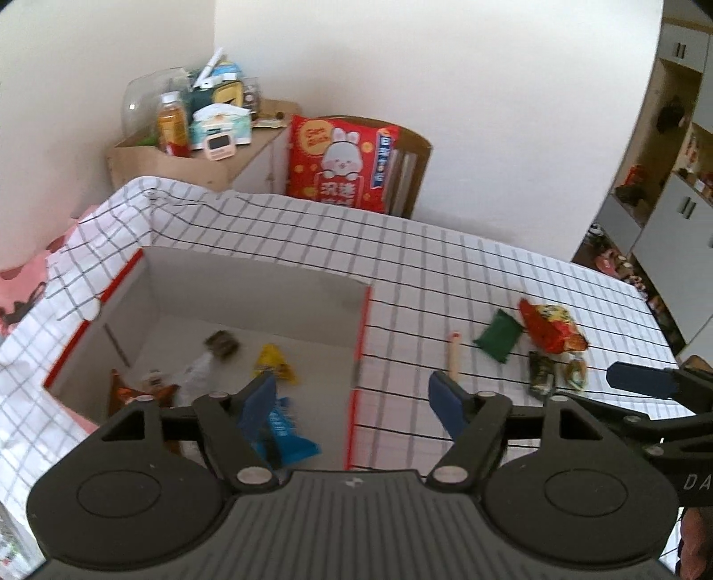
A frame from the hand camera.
Operator: what is distance between the box near (249, 272) and the green packet near (497, 335)
Roughly is fine. Spell it out.
Robot: thirty-three centimetres
Operator: Please tell me the depth of the box near (249, 272) as seen from the camera. Roughly is fine. Spell it out.
Robot: thirty-four centimetres
Operator: what is distance of the red bag near (552, 326) to the camera
Roughly is fine. Spell it out.
Robot: thirty-nine centimetres
Operator: how far the red bag near (552, 326) from the little stick near (453, 355)
Roughly is fine. Spell it out.
Robot: fourteen centimetres
Operator: camera to the little stick near (453, 355) distance pls
Roughly is fine. Spell it out.
Robot: forty-one centimetres
Operator: How do the green packet near (497, 335) and pixel (495, 175) compare, which is closer to the camera?
Robot: the green packet near (497, 335)
Operator: What's the camera depth reading for pixel (441, 50)? Roughly is fine. Spell it out.
Robot: eighty-three centimetres
